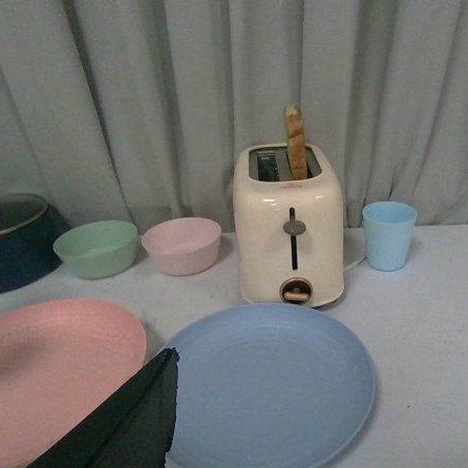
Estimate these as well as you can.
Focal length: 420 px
> From the end effector's own viewpoint, up or down to point at the blue plate at (272, 388)?
Down.
> how far is the blue plate at (272, 388) off the gripper centerline, left or right (centimeters)?
Left 3.4 cm.
> Advance the TCP 16 cm along its approach direction: would it remain short of the blue plate at (272, 388)?
Yes.
